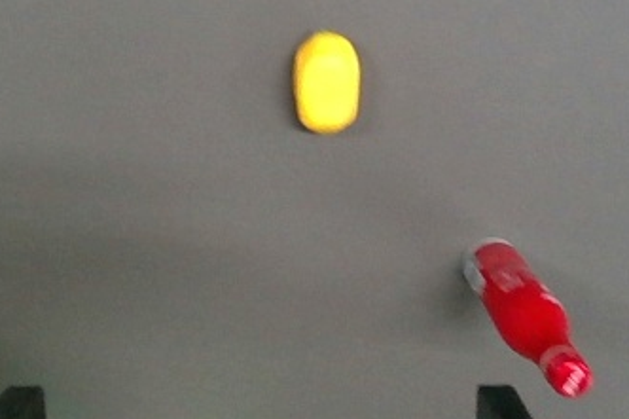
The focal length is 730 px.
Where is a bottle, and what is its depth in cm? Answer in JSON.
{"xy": [527, 317], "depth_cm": 53.6}
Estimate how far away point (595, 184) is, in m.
0.649
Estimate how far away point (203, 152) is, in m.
0.616
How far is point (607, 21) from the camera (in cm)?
61.0
